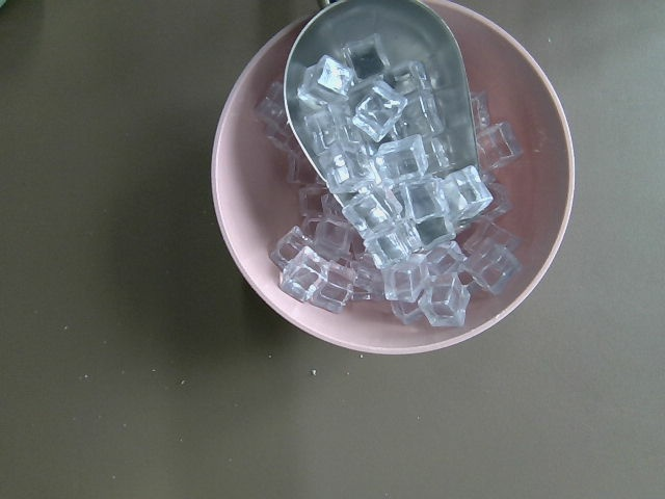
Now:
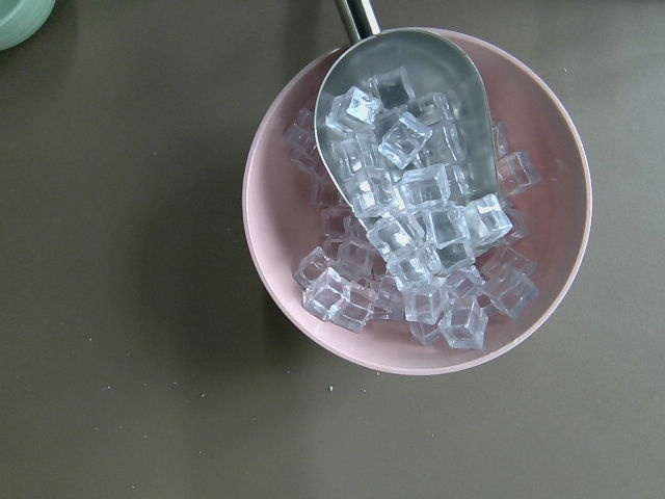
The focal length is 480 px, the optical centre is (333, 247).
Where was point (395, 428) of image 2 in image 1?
[380, 411]
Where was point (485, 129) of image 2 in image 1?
[463, 98]
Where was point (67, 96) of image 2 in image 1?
[33, 76]
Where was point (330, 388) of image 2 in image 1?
[313, 372]
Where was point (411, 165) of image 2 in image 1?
[388, 138]
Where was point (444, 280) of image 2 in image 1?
[424, 256]
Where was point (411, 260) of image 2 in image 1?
[389, 236]
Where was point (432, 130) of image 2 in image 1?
[408, 99]
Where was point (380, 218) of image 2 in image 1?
[357, 194]
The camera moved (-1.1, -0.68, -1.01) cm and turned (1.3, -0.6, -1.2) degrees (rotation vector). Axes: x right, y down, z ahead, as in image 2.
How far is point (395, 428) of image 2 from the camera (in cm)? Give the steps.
In image 1: (380, 411)
Lens distortion: small
Corrected for the turn = (380, 411) rotated by (-1.3, 0.6, 1.2) degrees = (382, 424)
Disparity in x = 382 - 395 = -13 px
Pixels from centre = 382 - 333 = 49 px
Depth = (focal length * move right - pixels from centre * move ahead) / disparity = (480 * (-1.1) - 49 * (-1.01)) / (-13) = (-528 - (-49.49)) / (-13) = -478.51 / (-13) = 36.8 cm
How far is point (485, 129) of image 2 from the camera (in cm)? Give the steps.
In image 1: (463, 98)
Lens distortion: small
Corrected for the turn = (463, 98) rotated by (-1.3, 0.6, 1.2) degrees = (470, 112)
Disparity in y = 112 - 129 = -17 px
Pixels from centre = 112 - 247 = -135 px
Depth = (focal length * move down - pixels from centre * move ahead) / disparity = (480 * (-0.68) - (-135) * (-1.01)) / (-17) = (-326.4 - 136.35) / (-17) = -462.75 / (-17) = 27.2 cm
